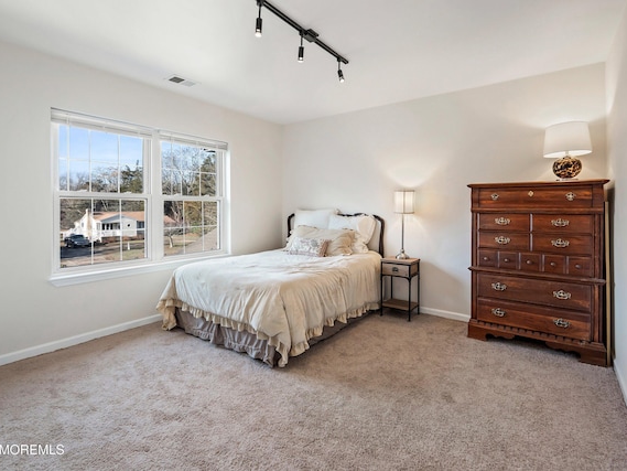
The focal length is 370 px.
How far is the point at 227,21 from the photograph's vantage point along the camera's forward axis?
255 centimetres

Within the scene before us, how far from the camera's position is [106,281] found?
3.45m

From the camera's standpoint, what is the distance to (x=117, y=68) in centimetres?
330

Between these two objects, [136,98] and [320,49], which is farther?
[136,98]

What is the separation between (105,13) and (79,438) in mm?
2636

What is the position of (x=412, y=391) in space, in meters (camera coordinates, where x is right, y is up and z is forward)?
(0.66, -1.03, 2.47)

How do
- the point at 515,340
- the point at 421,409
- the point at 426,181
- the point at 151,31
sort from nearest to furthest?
1. the point at 421,409
2. the point at 151,31
3. the point at 515,340
4. the point at 426,181

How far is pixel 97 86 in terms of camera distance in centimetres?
332

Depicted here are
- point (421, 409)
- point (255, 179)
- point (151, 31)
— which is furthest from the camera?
point (255, 179)

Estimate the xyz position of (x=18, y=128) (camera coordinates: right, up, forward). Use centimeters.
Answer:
(-234, 85, 288)

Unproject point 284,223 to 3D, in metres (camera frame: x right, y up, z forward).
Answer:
(-0.42, 0.18, 5.44)

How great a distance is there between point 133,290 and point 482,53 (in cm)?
382

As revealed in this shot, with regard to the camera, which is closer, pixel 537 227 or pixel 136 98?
pixel 537 227

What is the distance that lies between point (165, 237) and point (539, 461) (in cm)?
371

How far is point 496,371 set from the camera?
2.74 metres

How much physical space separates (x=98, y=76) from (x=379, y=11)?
255 centimetres

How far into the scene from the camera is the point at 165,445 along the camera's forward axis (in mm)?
1951

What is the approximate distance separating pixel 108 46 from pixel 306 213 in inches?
111

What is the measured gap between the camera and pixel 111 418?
216 cm

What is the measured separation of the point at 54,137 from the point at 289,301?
248 centimetres

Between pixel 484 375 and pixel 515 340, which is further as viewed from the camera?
pixel 515 340

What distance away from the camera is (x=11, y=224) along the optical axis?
2875 mm

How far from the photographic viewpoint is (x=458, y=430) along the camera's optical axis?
2066mm
